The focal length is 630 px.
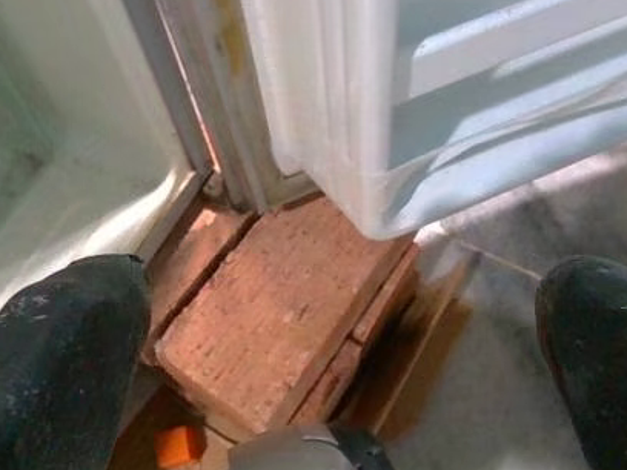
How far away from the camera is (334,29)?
211 millimetres

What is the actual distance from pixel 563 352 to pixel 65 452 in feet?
0.227

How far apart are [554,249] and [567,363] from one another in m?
0.568

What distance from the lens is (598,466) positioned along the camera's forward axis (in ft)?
0.273

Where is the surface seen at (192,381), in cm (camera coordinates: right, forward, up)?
(-7.1, 36.1, -8.7)

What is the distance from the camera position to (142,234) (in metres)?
0.352

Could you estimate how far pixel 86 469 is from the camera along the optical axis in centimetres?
7.4

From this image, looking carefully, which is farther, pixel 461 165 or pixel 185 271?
pixel 185 271

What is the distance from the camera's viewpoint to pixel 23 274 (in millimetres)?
342

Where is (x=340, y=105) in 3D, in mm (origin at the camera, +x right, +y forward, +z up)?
(10, 243, 50)

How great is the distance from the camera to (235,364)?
358 mm

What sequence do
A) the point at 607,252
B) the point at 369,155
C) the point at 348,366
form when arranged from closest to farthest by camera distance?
the point at 369,155, the point at 348,366, the point at 607,252

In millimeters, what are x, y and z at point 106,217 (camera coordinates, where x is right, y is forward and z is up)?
(-118, 351, 10)

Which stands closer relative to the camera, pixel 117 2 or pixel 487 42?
pixel 487 42

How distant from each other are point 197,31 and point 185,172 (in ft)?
0.374

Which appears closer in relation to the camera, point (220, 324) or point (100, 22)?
point (100, 22)

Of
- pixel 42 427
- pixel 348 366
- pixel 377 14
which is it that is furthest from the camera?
pixel 348 366

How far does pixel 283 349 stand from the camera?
361mm

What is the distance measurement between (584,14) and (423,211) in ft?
0.343

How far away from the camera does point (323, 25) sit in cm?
21.6

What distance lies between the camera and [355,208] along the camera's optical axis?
0.961ft

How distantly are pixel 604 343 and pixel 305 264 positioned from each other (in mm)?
307

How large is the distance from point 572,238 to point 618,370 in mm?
591
